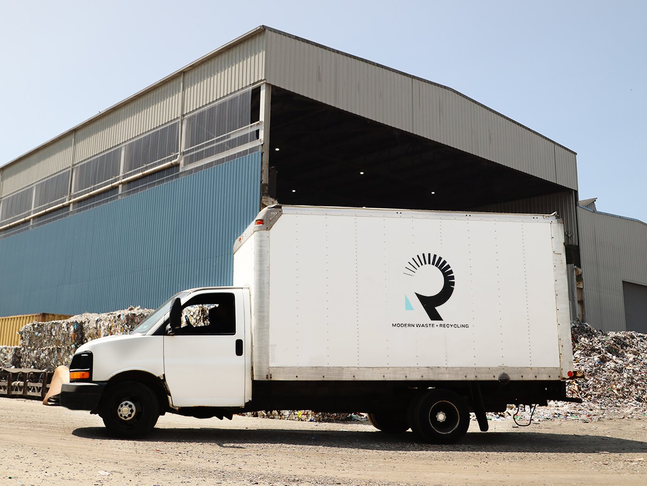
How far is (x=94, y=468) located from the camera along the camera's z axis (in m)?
7.11

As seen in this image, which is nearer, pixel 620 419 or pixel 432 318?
pixel 432 318

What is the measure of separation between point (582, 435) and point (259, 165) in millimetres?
12447

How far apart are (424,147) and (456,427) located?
20525mm

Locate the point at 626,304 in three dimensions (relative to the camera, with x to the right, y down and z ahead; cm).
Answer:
(1588, 320, 3300)

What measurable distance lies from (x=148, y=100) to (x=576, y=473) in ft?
74.0

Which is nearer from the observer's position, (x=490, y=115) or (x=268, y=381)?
(x=268, y=381)

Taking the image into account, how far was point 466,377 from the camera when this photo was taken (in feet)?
33.1

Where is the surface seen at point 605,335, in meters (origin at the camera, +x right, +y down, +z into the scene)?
(10.10, 3.31, 22.55)

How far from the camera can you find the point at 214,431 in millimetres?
11398

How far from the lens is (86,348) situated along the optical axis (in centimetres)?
988

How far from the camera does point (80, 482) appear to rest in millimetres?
6324

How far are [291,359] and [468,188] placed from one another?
2701 cm

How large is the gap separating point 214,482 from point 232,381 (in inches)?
127

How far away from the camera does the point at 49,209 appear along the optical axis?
31312mm

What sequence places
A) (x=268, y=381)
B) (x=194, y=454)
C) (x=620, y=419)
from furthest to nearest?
(x=620, y=419), (x=268, y=381), (x=194, y=454)

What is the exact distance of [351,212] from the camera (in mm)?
10422

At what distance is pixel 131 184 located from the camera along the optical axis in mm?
26516

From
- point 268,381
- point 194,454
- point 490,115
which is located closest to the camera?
point 194,454

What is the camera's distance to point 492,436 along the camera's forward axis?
11852 mm

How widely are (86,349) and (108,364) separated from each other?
0.47 m

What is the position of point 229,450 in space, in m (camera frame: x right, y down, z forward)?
(-1.36, 2.97, 9.04)

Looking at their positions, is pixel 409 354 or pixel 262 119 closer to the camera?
pixel 409 354
